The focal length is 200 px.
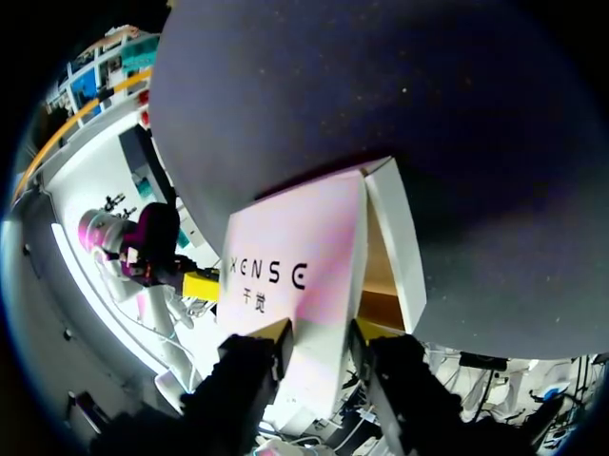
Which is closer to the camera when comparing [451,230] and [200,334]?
[451,230]

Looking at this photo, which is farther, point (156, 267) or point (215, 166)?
point (215, 166)

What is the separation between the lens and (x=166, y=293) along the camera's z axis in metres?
1.197

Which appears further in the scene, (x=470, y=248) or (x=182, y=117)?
(x=182, y=117)

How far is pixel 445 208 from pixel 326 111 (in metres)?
0.105

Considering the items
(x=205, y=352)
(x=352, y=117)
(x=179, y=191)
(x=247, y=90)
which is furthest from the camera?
(x=205, y=352)

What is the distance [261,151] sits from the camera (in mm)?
186

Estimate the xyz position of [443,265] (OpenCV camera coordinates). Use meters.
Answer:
(0.101, 0.018, 0.137)

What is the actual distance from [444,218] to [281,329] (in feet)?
0.404

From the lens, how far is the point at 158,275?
174 millimetres

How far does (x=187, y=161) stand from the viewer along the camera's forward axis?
1.102ft

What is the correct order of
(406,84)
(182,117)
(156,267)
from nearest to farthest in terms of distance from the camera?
(406,84) → (156,267) → (182,117)

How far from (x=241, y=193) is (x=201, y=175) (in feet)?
0.492

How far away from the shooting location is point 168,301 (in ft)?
3.908

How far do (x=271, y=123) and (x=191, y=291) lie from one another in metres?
0.181

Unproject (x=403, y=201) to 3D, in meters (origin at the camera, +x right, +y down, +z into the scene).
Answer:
(0.055, -0.027, 0.118)

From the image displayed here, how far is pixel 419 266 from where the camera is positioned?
14.1cm

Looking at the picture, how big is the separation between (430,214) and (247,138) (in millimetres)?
191

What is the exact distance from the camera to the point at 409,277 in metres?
0.129

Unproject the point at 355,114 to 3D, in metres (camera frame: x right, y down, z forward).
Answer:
(0.024, -0.085, 0.109)

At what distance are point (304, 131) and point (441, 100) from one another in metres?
0.105

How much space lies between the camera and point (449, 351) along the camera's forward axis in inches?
33.56

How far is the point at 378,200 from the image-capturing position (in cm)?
10.1
